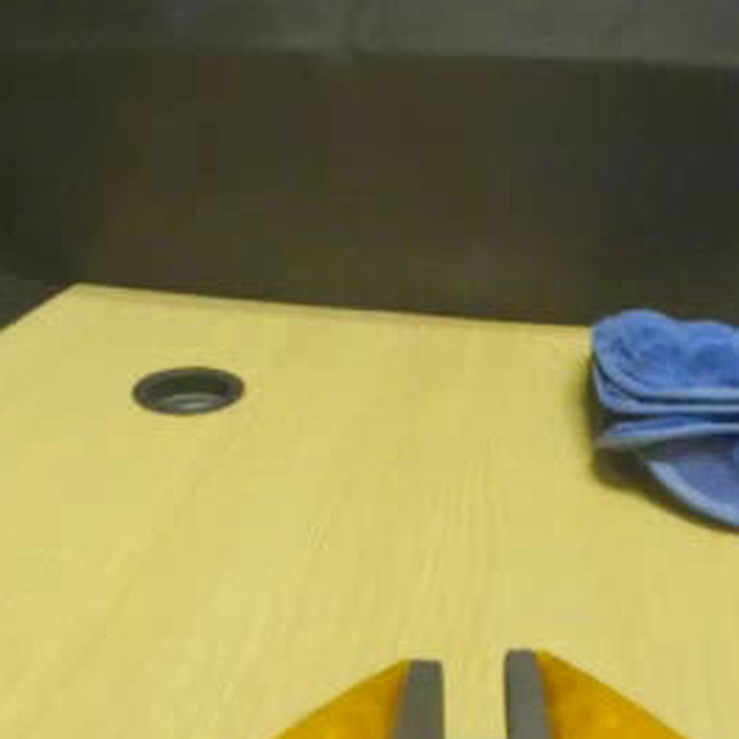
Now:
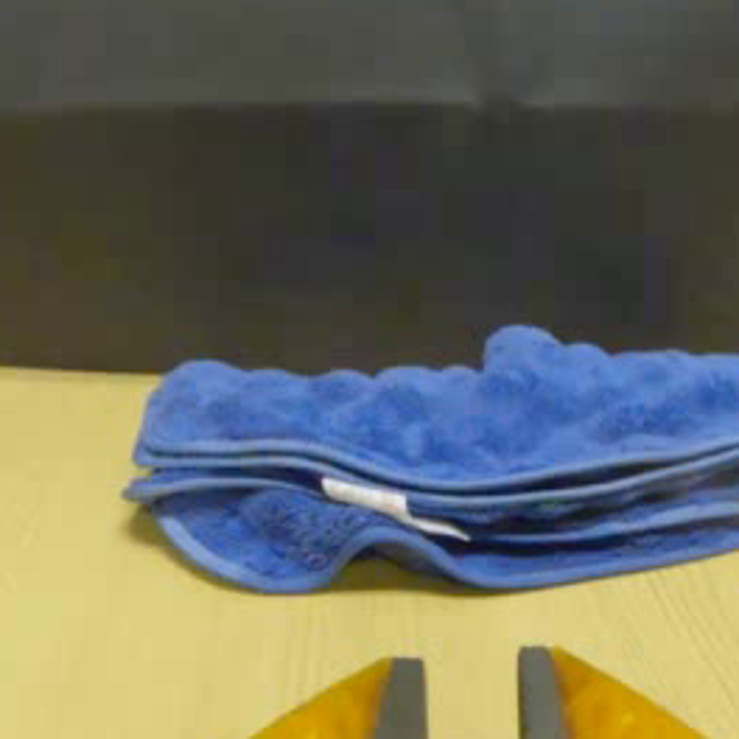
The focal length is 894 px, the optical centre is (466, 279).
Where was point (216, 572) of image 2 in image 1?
[709, 515]
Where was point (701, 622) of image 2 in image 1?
out of view
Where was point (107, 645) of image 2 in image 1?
[637, 586]
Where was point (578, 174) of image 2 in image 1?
out of view
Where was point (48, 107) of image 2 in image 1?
[469, 53]
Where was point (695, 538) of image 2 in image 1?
out of view
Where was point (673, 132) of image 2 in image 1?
out of view
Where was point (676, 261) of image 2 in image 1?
out of view
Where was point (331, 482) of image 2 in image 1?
out of view
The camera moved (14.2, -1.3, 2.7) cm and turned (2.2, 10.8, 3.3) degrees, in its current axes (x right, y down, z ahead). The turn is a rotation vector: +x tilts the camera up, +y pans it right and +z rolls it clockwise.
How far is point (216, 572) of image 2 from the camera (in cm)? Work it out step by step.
Match in image 1: (709, 515)
Lens distortion: too large to triangulate
Estimated depth ≈ 33.5 cm
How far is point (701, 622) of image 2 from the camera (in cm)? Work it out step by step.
Match in image 1: out of view, so can't triangulate
Estimated depth ≈ 31.9 cm
